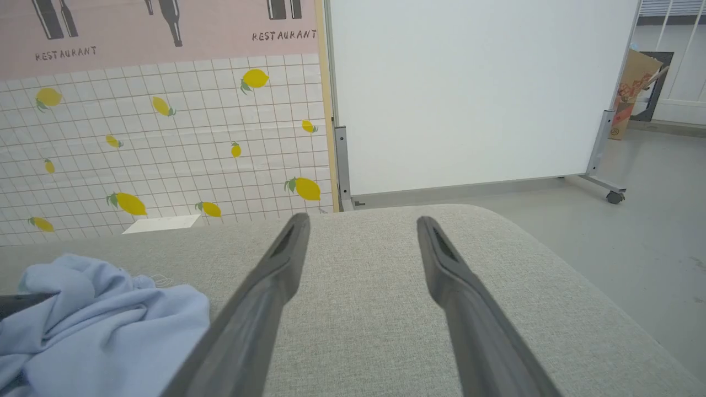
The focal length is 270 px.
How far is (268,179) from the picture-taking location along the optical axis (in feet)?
2.962

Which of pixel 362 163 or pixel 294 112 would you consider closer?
pixel 294 112

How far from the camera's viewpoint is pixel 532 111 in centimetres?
105.6

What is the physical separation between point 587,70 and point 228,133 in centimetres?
132.7

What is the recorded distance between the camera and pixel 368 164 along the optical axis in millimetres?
1094

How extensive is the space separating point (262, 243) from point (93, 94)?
807 millimetres

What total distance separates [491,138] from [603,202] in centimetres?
61.6

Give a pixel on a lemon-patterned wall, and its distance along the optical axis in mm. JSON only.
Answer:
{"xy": [165, 137], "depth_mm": 813}

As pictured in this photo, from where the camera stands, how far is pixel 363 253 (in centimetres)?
34.1

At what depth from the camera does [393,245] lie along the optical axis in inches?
14.10

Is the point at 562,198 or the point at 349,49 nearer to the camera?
the point at 349,49

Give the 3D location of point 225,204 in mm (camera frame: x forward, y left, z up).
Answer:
(927, 435, -23)

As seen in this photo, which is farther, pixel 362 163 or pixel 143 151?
pixel 362 163

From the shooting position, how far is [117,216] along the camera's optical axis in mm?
909

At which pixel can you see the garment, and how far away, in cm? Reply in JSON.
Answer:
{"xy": [99, 320], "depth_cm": 21.7}

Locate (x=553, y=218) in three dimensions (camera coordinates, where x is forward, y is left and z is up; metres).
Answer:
(1.096, -0.825, -0.086)

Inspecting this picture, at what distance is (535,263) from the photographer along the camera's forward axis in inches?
13.20

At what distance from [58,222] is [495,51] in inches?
64.86

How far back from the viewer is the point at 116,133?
792mm
